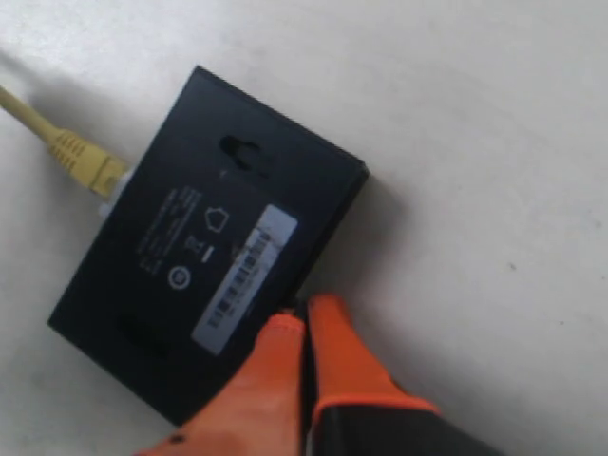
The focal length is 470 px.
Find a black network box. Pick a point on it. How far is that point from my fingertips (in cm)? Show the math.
Where the fingertips would meet: pixel (309, 340), depth: about 12.0 cm
Black network box: pixel (231, 206), depth: about 11.2 cm
Forward = object depth - fingertip depth = 11.2 - 12.0 = -0.8 cm
Right of the fingertips: about -1.9 cm
Down from the fingertips: about -3.4 cm
Straight-line distance = sqrt(forward^2 + right^2 + down^2) = sqrt((-0.8)^2 + (-1.9)^2 + (-3.4)^2) = 4.0 cm
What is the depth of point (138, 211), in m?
0.117
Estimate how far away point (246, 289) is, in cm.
11.1
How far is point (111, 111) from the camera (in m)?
0.150
